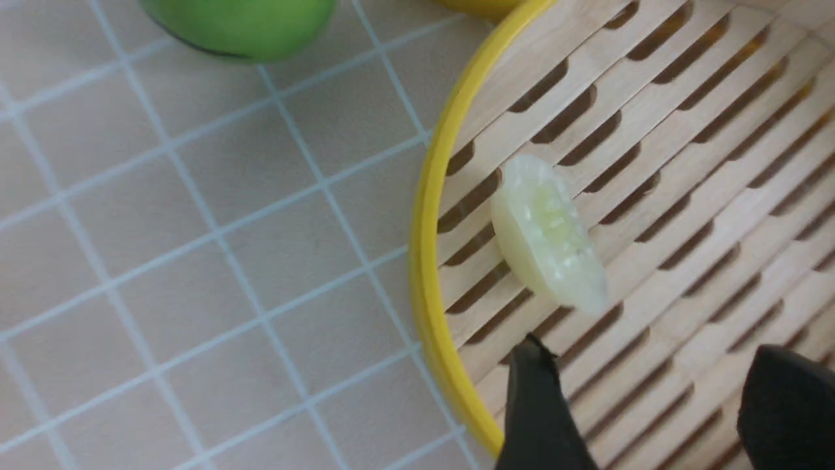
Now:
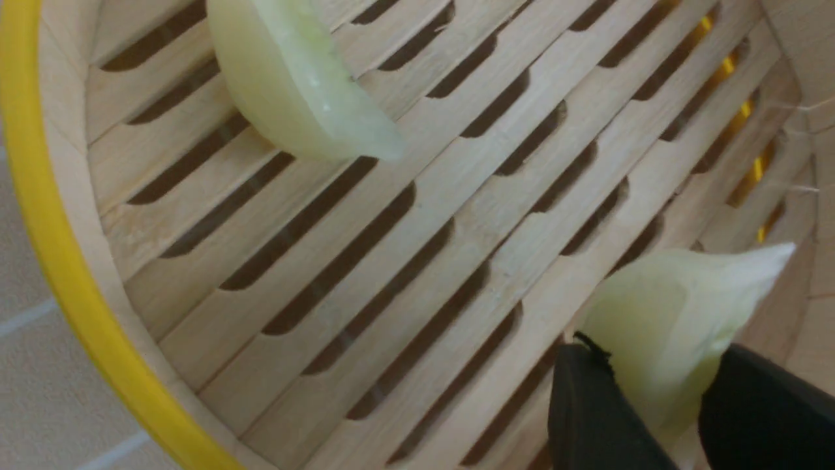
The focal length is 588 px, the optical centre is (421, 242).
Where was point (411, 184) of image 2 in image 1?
[620, 303]
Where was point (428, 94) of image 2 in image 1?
[635, 239]
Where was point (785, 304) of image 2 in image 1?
out of view
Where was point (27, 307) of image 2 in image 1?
[357, 368]
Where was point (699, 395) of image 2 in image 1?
on the gripper
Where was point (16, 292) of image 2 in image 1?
[351, 358]
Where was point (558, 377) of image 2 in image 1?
on the gripper
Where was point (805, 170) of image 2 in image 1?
out of view
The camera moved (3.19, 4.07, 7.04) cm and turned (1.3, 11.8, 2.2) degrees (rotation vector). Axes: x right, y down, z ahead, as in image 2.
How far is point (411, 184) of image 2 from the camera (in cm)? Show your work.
Same point in image 1: (620, 303)
Lens distortion: small
Without the rotation = (620, 303) rotated by (-1.3, -11.8, -2.2) degrees = (495, 308)
Shift in y = 308 - 184 = 124 px
Pixels from centre = 308 - 242 = 66 px
Depth = (focal length × move down - pixels from centre × move ahead) / shift = (588 × 4.07 - 66 × 7.04) / 124 = (2393.16 - 464.64) / 124 = 1928.52 / 124 = 15.6 cm
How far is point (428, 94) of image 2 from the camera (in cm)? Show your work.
Same point in image 1: (635, 239)
Lens distortion: small
Without the rotation = (635, 239) rotated by (-1.3, -11.8, -2.2) degrees = (506, 247)
Shift in y = 247 - 94 = 153 px
Pixels from centre = 247 - 242 = 5 px
Depth = (focal length × move down - pixels from centre × move ahead) / shift = (588 × 4.07 - 5 × 7.04) / 153 = (2393.16 - 35.2) / 153 = 2357.96 / 153 = 15.4 cm
